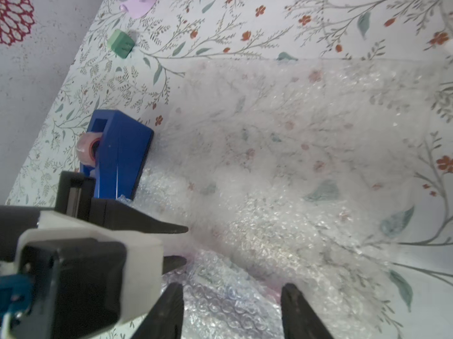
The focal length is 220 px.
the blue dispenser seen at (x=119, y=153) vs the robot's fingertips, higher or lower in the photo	higher
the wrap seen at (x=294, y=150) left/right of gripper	right
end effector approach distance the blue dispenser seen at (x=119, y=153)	216 mm
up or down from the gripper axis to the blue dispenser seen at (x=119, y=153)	down
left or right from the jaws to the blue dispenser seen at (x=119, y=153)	left
